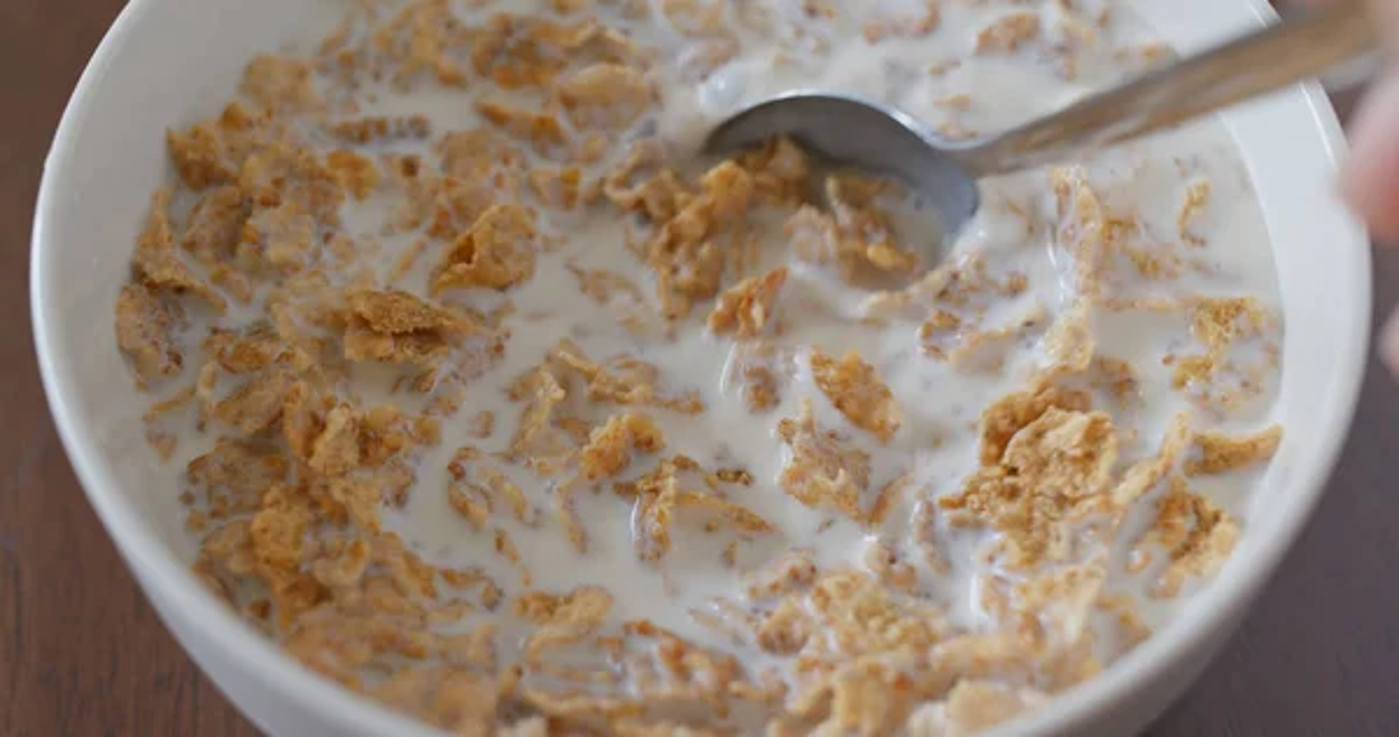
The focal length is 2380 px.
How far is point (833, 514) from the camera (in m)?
0.336
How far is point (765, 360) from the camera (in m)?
0.354
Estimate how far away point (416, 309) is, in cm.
35.0
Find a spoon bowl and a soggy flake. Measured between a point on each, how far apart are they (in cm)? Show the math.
Spoon bowl: at (861, 145), depth ~ 38.2 cm
Soggy flake: at (1041, 486), depth ~ 33.1 cm
Difference across the image ~ 5.6 cm
Depth difference = 38.2 - 33.1 = 5.1 cm
Total distance = sqrt(difference across the image**2 + depth difference**2) = sqrt(5.6**2 + 5.1**2) = 7.6 cm
